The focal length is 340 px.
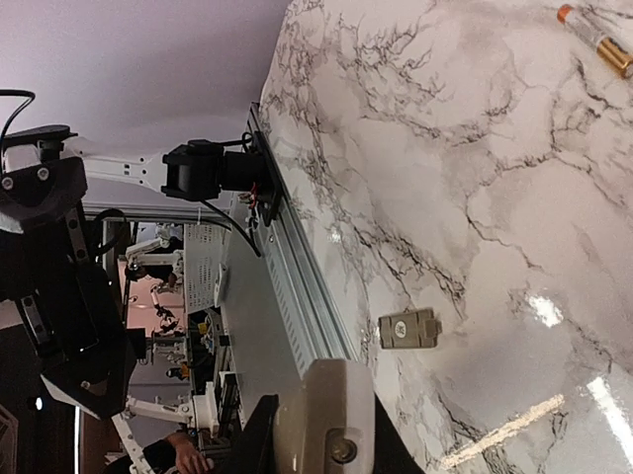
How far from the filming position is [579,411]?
97 millimetres

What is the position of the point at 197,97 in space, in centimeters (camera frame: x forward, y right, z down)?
(61.6, -22.1, -27.2)

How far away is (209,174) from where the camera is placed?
18.63 inches

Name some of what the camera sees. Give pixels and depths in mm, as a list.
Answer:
- cover plate (407,329): 207 mm

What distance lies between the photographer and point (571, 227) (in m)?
0.112

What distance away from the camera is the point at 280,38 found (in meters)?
0.516

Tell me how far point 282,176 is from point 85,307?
1.060 ft

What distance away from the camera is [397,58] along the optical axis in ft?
0.740

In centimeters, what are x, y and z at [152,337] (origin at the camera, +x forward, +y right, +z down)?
(308.3, -156.9, 103.4)

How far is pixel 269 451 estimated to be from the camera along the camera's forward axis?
0.067 metres

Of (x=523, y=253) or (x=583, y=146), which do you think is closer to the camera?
(x=583, y=146)

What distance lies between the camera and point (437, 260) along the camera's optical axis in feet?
0.621

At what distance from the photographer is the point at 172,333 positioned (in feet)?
10.588

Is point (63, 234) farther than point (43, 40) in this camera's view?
No

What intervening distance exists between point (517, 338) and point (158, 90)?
677mm

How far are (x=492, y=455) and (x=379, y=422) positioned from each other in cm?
12.1

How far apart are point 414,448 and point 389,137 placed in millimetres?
219

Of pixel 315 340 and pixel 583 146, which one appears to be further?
pixel 315 340
